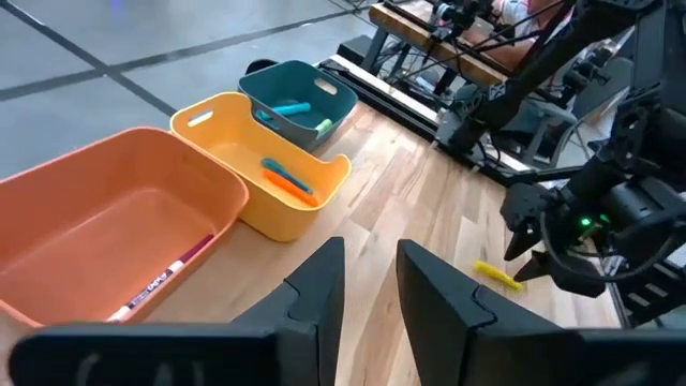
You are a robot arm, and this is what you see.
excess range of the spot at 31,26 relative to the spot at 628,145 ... 1538 millimetres
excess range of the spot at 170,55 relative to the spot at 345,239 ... 1787 millimetres
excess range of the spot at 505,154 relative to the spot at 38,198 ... 582 millimetres
